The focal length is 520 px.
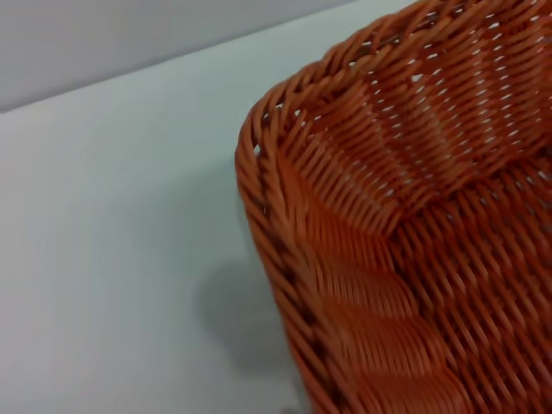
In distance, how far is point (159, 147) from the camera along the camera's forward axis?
325 millimetres

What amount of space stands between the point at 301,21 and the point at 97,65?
0.457 feet

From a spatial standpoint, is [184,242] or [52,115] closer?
[184,242]

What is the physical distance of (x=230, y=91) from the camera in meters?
0.343

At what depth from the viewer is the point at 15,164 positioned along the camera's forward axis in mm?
323

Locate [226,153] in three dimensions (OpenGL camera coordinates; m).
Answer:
(-0.027, 0.034, -0.321)

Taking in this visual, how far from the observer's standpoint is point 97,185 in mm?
315

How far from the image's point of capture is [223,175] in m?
0.314

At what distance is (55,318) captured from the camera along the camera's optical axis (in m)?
0.280

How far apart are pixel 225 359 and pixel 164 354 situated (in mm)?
31

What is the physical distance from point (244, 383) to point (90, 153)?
0.553 ft

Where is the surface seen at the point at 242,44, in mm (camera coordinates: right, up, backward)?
(-19, 112, -359)

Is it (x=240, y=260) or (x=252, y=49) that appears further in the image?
(x=252, y=49)

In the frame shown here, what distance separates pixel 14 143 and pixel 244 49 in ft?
0.523

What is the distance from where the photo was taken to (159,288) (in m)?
0.283

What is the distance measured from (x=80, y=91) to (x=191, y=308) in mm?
169

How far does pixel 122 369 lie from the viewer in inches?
10.44

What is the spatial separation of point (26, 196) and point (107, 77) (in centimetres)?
9.4

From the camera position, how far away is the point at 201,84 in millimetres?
347

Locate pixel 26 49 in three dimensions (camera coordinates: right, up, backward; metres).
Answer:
(-0.141, 0.092, -0.307)

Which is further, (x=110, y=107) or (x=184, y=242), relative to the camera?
(x=110, y=107)
